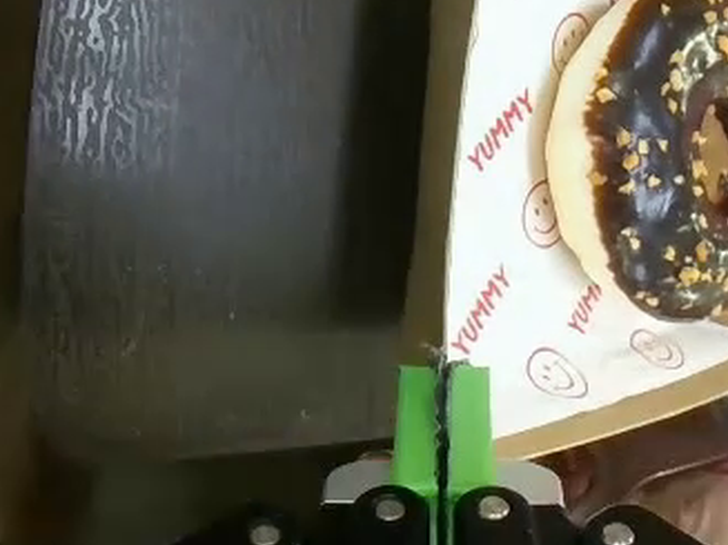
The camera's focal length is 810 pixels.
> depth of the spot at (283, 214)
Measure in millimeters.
About 198 mm.
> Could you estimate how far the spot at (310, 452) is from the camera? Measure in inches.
About 8.5 in.
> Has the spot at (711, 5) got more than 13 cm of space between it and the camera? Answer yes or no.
Yes.
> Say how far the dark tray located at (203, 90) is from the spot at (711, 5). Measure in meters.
About 0.123 m.
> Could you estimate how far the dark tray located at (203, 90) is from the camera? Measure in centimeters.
About 18.0 cm.
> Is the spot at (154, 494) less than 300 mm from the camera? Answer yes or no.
Yes.
